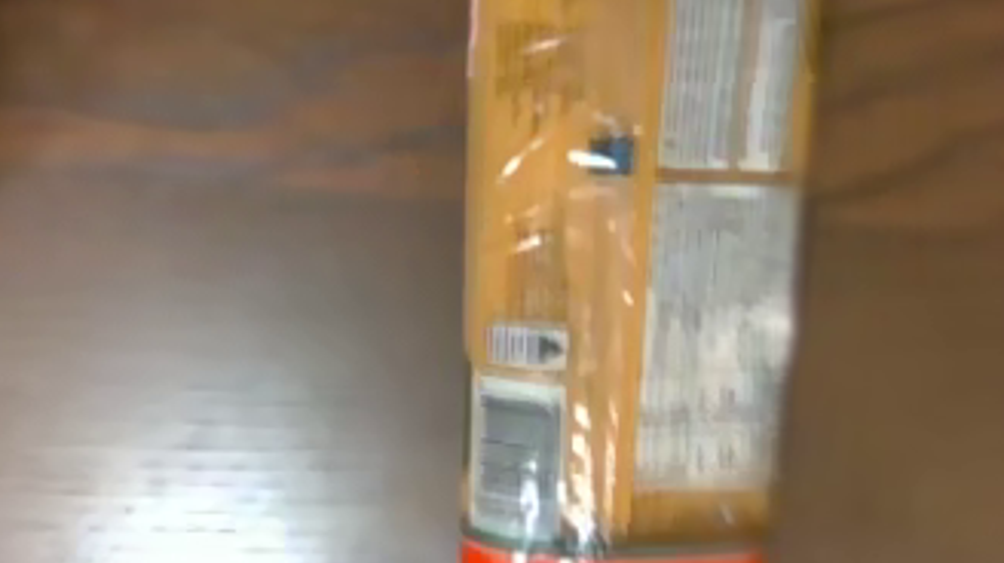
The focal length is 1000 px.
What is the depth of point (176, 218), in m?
0.274
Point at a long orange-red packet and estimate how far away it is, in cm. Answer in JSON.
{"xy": [644, 41], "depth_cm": 23.2}
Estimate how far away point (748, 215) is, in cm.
25.0
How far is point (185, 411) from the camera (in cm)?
29.1
